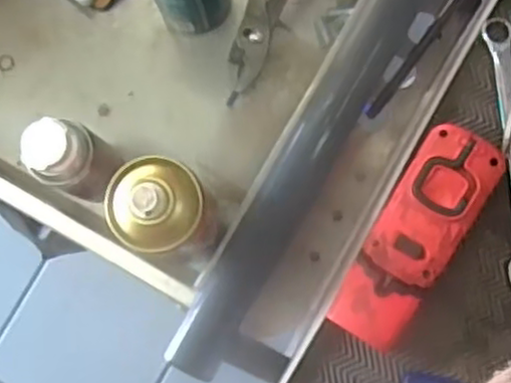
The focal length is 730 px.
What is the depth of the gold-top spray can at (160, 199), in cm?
53.4
